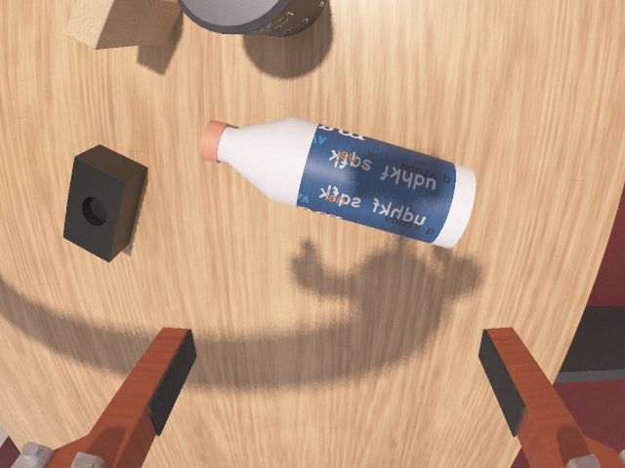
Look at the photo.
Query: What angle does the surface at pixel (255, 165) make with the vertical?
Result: 64 degrees
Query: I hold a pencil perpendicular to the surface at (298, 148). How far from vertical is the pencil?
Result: 35 degrees
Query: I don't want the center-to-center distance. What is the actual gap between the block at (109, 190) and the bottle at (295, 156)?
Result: 7.0 cm
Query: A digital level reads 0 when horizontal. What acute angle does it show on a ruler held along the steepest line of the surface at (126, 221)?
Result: 90 degrees
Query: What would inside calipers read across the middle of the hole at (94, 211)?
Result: 2.7 cm
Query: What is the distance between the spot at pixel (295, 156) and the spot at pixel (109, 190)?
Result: 16.4 cm
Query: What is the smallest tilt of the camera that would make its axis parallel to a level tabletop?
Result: 63 degrees
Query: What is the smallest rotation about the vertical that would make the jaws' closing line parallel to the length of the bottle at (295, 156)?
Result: 15 degrees
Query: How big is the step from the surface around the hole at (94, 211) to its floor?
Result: 1.3 cm
